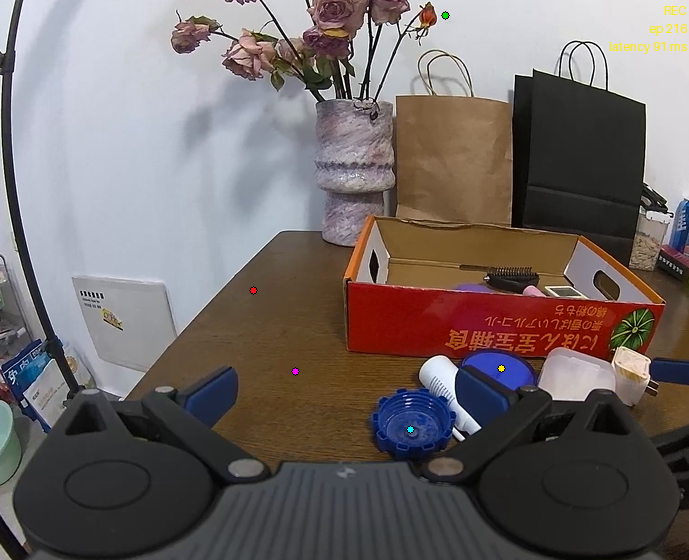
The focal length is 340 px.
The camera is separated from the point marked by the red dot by 422 millimeters.
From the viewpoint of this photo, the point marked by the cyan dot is 199 millimeters away.
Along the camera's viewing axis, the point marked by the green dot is 471 millimeters out.
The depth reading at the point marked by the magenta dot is 280 millimeters.
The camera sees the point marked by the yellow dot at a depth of 250 millimeters.
